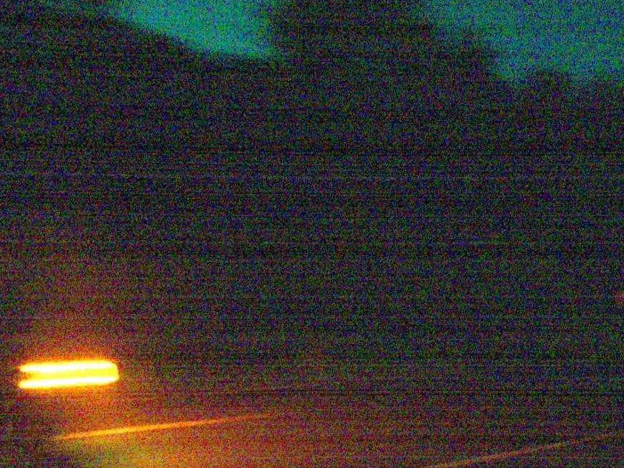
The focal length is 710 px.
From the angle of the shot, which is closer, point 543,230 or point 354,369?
point 354,369

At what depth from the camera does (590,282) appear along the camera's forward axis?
28793 mm

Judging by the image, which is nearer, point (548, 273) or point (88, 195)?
point (88, 195)

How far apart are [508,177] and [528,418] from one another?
964 inches

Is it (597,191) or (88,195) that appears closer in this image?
(88,195)

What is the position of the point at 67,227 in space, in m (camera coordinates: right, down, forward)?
(-6.31, -0.09, 20.10)

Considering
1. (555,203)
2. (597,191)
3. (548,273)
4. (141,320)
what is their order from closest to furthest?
1. (141,320)
2. (548,273)
3. (555,203)
4. (597,191)

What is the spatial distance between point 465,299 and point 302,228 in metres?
6.16

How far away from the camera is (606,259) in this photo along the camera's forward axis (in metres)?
31.1

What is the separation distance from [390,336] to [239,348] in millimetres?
5797

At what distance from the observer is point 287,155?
26945 mm

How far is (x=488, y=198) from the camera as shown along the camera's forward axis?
30.8m

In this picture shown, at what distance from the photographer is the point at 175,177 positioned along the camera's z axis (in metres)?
23.7

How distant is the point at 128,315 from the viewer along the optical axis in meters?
16.5

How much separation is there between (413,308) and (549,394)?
29.6ft

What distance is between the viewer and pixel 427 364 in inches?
650

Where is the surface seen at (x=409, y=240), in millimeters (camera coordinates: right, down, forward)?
(3637, 222, 26113)

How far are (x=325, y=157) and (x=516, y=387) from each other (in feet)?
53.3

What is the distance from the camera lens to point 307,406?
1060 cm

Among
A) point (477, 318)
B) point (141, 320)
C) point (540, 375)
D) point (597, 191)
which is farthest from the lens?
point (597, 191)

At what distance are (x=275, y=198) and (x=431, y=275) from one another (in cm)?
604

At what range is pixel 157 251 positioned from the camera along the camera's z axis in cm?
2048

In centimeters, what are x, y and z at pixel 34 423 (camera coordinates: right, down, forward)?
(-237, 159, 649)
